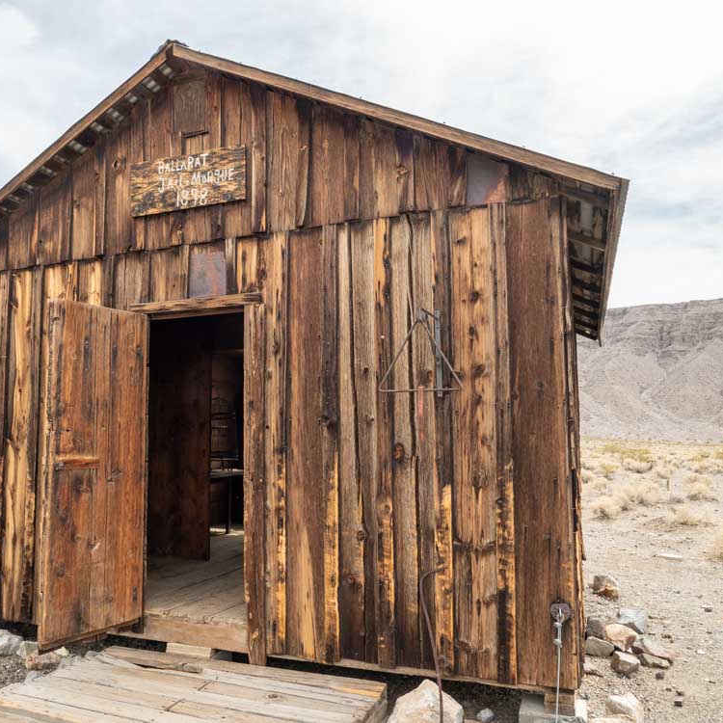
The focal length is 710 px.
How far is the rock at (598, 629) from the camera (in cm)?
692.8
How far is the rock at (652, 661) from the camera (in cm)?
623.8
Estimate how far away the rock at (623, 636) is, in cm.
663.3
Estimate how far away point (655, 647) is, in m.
6.477
